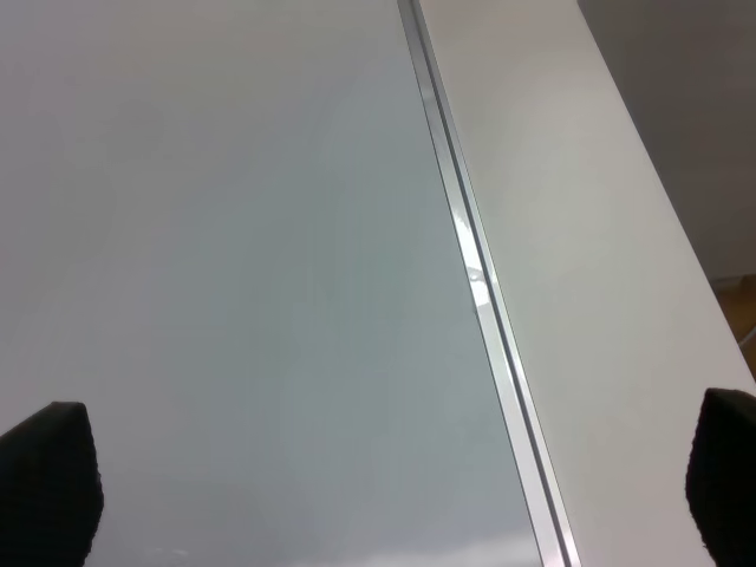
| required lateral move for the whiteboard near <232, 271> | Left. |
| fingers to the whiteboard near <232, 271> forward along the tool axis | 32.5 centimeters. |
